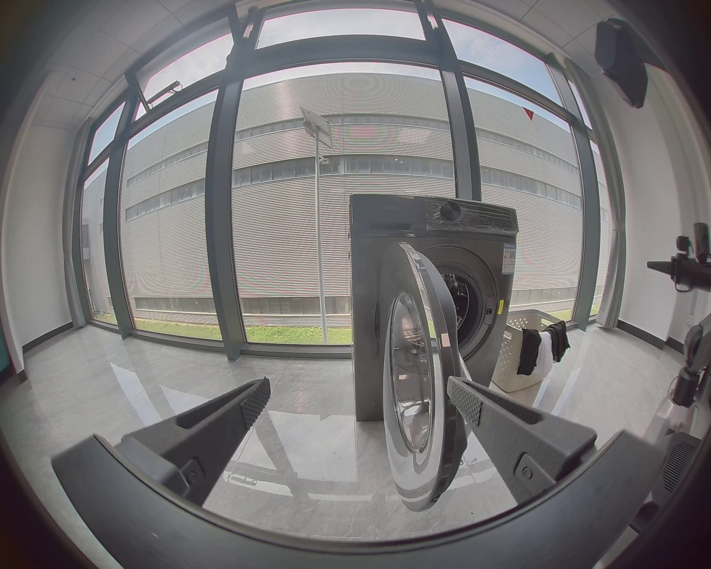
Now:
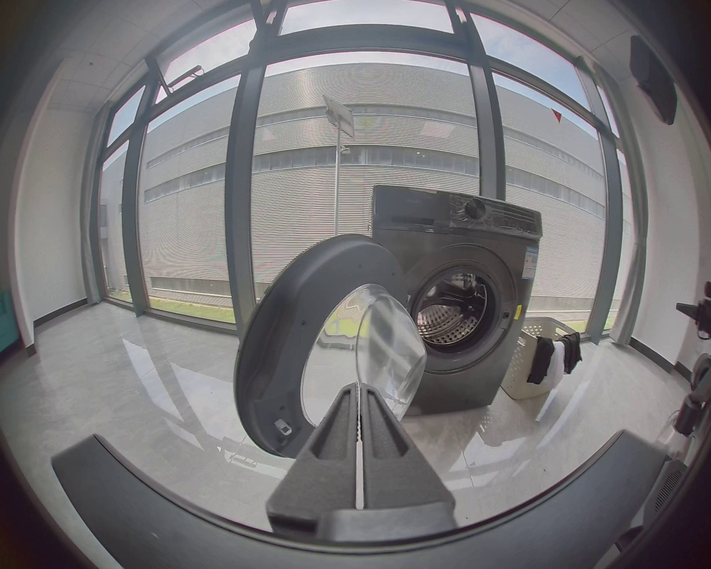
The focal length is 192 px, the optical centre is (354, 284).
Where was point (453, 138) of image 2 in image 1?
[429, 143]
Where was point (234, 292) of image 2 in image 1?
[219, 309]
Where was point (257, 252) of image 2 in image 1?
[241, 267]
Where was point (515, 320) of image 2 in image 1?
[498, 315]
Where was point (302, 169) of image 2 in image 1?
[282, 181]
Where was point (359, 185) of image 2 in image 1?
[340, 194]
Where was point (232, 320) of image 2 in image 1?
[219, 337]
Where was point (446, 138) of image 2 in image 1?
[421, 144]
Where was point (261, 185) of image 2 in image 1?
[242, 199]
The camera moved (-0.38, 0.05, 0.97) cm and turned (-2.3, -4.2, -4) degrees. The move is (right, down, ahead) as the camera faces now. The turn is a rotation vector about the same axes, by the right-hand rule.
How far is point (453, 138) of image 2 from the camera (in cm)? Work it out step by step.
Same point in image 1: (429, 143)
Lens distortion: too large to triangulate
Depth ≈ 88.3 cm
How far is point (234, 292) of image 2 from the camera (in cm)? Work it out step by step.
Same point in image 1: (219, 309)
Lens distortion: too large to triangulate
Depth ≈ 106.7 cm
